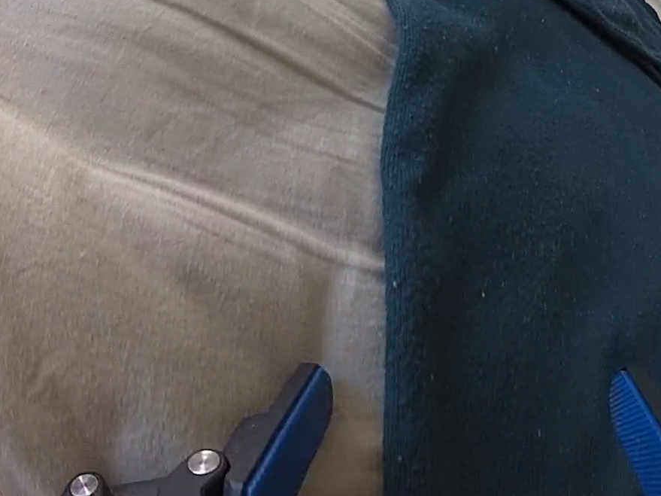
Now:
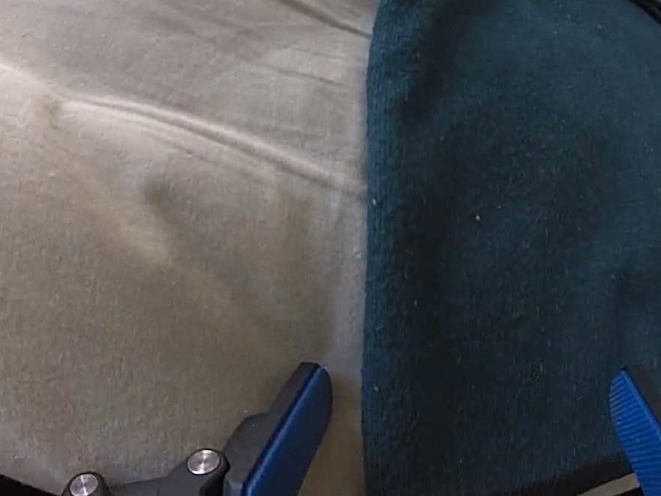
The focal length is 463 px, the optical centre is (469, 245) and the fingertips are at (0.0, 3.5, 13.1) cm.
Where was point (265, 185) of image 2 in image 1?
[286, 267]
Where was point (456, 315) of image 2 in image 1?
[465, 387]
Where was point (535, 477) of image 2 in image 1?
out of view
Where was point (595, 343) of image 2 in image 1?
[587, 408]
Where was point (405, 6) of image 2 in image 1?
[418, 84]
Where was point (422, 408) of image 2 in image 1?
[436, 473]
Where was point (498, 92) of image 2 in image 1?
[502, 168]
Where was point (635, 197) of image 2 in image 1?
[627, 265]
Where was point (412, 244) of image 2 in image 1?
[429, 326]
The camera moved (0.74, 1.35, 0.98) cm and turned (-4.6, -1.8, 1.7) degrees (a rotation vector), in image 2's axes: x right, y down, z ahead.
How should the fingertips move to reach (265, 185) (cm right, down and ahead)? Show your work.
Match in image 1: (286, 267)
Lens distortion: too large to triangulate
Estimated depth ≈ 11.2 cm
Right of the camera ≈ -5.3 cm
Down from the camera ≈ -1.6 cm
From the fingertips = (right, down, depth) − fingertips = (-5.3, -1.6, 11.2) − (0.0, 3.5, 13.1) = (-5.3, -5.1, -1.9) cm
Between the fingers? no
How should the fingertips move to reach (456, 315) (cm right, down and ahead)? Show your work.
Match in image 1: (465, 387)
Lens distortion: too large to triangulate
Estimated depth ≈ 13.5 cm
Right of the camera = (x − centre x) × depth ÷ focal length = (456 − 469) × 13.5 ÷ 463 = -0.4 cm
Down from the camera = (y − centre y) × depth ÷ focal length = (315 − 245) × 13.5 ÷ 463 = 2.0 cm
From the fingertips = (right, down, depth) − fingertips = (-0.4, 2.0, 13.5) − (0.0, 3.5, 13.1) = (-0.4, -1.5, 0.4) cm
Between the fingers? maybe
